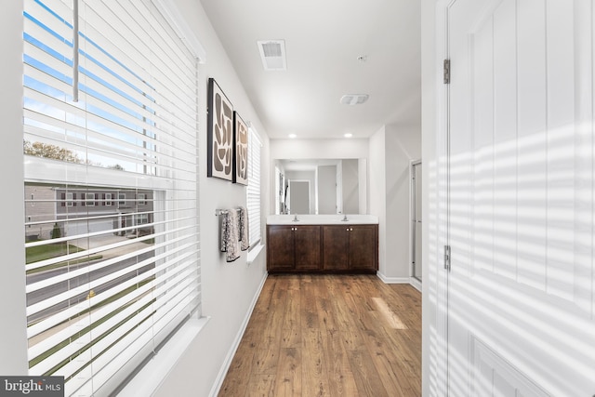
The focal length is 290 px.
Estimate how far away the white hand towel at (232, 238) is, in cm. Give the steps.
Endpoints: (230, 208), (233, 261)
Physical span ~ 39.2 cm
Span in pixels = sqrt((233 - 230)**2 + (261 - 208)**2) = 53 px
Depth = focal length * physical span / span in pixels = 290 * 39.2 / 53 = 214.5 cm
